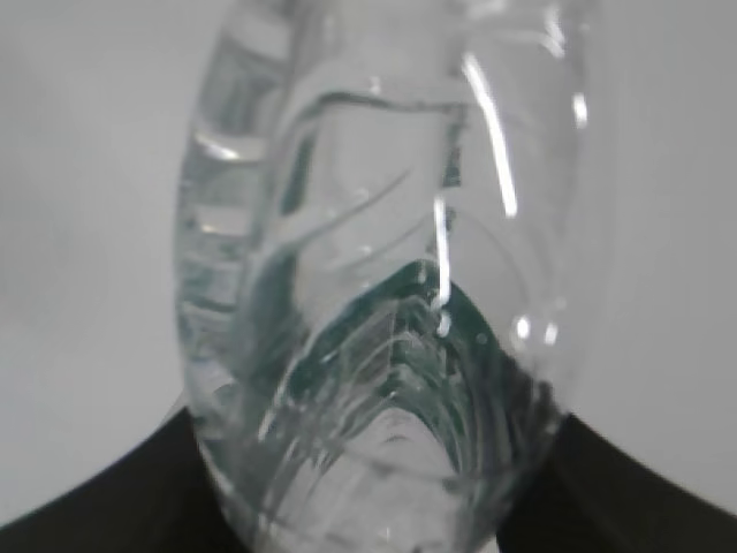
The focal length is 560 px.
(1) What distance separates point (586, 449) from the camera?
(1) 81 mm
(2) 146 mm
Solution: (1) 81 mm
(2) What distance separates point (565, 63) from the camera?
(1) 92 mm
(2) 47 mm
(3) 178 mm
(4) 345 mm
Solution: (4) 345 mm
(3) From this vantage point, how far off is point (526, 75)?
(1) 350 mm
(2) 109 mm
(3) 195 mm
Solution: (1) 350 mm
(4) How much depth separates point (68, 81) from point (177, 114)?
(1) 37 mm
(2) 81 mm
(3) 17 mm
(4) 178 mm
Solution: (2) 81 mm
